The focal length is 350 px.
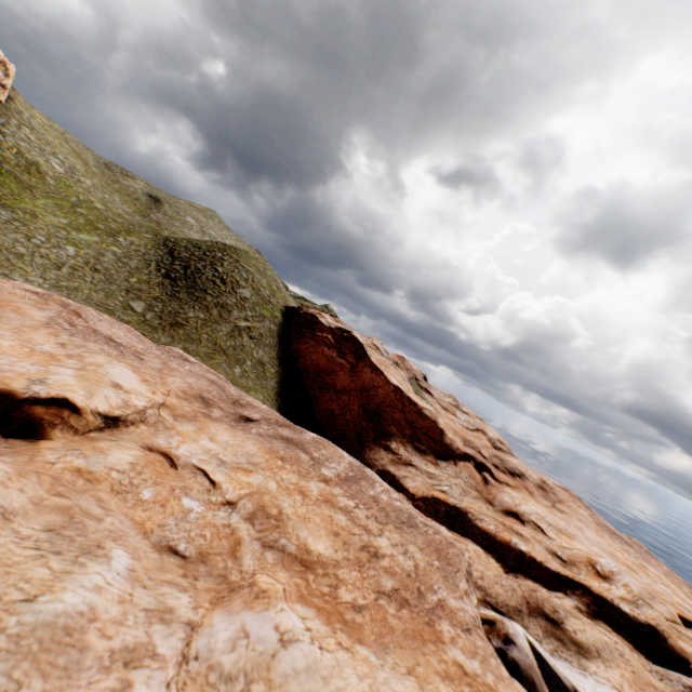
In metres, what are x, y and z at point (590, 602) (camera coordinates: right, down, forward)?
(15.38, 16.13, 21.73)

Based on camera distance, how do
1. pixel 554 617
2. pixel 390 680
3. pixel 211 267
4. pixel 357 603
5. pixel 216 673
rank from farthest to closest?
pixel 211 267
pixel 554 617
pixel 357 603
pixel 390 680
pixel 216 673

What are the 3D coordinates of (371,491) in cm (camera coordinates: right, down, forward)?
(138, 787, 1873)

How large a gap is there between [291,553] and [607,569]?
997 inches

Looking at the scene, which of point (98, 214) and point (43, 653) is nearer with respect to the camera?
point (43, 653)

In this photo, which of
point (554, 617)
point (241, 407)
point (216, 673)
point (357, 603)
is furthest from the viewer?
point (241, 407)

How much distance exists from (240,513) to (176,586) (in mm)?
4045

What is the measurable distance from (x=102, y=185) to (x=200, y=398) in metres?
48.6

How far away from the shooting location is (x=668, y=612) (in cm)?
2672

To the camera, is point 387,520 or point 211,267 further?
point 211,267

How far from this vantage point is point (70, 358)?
1742 cm

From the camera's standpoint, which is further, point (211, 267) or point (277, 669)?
point (211, 267)

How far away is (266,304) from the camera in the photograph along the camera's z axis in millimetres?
38875

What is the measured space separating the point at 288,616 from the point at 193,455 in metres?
8.52

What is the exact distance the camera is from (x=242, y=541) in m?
13.2

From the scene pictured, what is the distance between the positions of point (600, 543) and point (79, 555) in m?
40.7

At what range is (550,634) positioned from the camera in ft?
49.5

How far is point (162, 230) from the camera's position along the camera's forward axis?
157ft

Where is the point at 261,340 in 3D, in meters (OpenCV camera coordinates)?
(-8.56, -0.60, 34.91)

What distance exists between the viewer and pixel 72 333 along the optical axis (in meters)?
19.8

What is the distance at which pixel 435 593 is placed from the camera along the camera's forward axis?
45.5 ft

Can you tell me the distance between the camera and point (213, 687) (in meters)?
8.64

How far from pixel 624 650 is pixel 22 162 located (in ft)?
197
